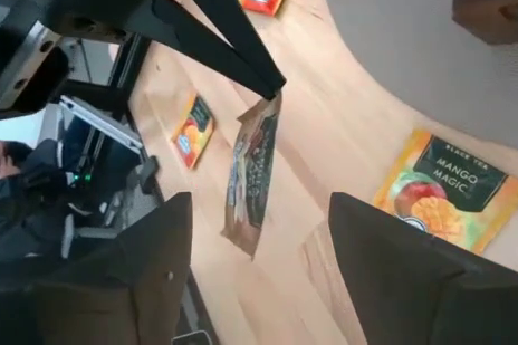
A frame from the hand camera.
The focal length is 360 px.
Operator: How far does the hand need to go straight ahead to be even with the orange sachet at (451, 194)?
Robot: Something like 3.4 in.
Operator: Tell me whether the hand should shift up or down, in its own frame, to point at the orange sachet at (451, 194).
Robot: It's down in the gripper's frame.
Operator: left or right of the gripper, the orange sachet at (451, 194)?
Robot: Looks like right.
